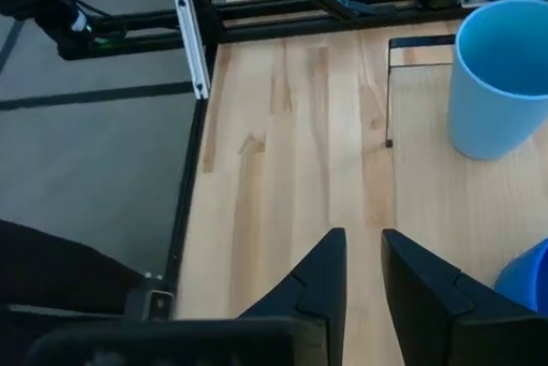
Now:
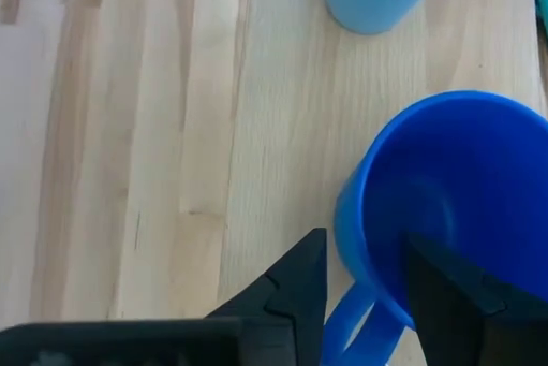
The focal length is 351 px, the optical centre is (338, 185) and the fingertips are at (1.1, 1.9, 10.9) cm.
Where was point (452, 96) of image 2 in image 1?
out of view
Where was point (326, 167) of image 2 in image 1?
[474, 268]
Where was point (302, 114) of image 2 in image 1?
[447, 228]
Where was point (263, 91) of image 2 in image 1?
[414, 214]
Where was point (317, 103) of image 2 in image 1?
[458, 219]
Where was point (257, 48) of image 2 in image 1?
[406, 182]
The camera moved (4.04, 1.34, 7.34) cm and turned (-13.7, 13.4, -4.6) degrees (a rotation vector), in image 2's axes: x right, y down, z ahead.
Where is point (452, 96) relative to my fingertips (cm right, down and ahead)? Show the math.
Match in image 1: out of view, so can't triangulate
Depth ~ 12.0 cm
Right of the camera = (x - centre x) * depth / focal length = (452 - 338) * 12.0 / 351 = 3.9 cm
Down from the camera = (y - centre y) * depth / focal length = (96 - 185) * 12.0 / 351 = -3.0 cm
Offset = (right, down, depth) - fingertips = (3.9, -3.0, 12.0) - (1.1, 1.9, 10.9) = (2.8, -4.9, 1.1) cm
Between the fingers? no
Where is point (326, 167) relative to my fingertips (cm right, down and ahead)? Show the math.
Match in image 1: (474, 268)
Lens distortion: small
Without the rotation = (474, 268) rotated by (13.7, -13.4, 4.6) degrees = (380, 187)
Disparity in x = 380 - 326 = 54 px
Pixels from centre = 380 - 338 = 42 px
Depth = (focal length * move right - pixels from centre * move ahead) / disparity = (351 * 4.04 - 42 * 7.34) / 54 = (1418.04 - 308.28) / 54 = 1109.76 / 54 = 20.6 cm
Right of the camera = (x - centre x) * depth / focal length = (326 - 338) * 20.6 / 351 = -0.7 cm
Down from the camera = (y - centre y) * depth / focal length = (167 - 185) * 20.6 / 351 = -1.1 cm
Offset = (right, down, depth) - fingertips = (-0.7, -1.1, 20.6) - (1.1, 1.9, 10.9) = (-1.8, -3.0, 9.7) cm
Between the fingers? no
